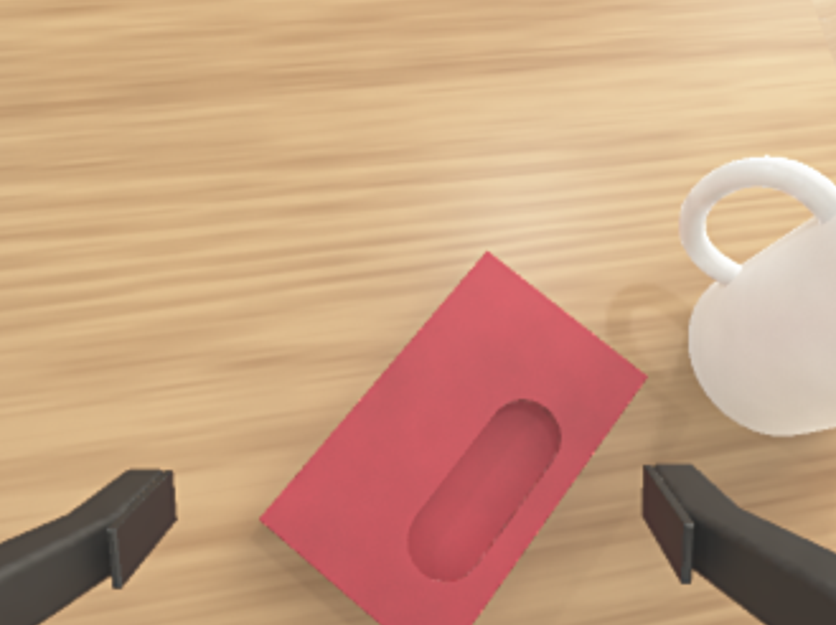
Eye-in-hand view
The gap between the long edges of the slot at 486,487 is 2.9 centimeters.
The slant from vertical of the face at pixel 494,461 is 90°.
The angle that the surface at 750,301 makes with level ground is 90°.
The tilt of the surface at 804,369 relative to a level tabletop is 90°.
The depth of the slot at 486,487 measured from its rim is 0.7 centimeters.
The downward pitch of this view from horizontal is 73°.
